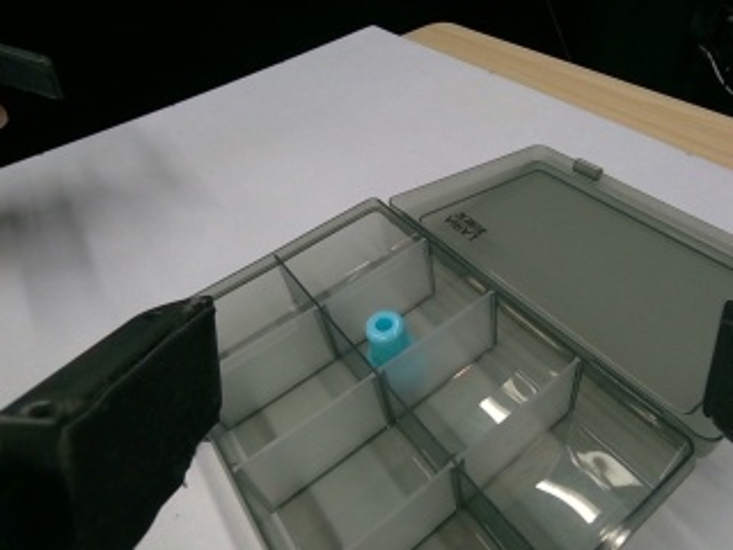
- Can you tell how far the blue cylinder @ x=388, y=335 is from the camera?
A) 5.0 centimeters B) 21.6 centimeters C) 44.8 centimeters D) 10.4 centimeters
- B
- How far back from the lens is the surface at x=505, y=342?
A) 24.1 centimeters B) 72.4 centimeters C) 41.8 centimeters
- A
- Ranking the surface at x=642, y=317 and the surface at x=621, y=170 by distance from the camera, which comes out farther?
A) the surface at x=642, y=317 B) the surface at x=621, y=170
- B
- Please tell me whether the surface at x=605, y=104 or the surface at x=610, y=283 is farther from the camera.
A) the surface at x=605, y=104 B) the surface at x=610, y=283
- A
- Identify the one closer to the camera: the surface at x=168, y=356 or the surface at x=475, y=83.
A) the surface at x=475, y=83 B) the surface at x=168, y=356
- B
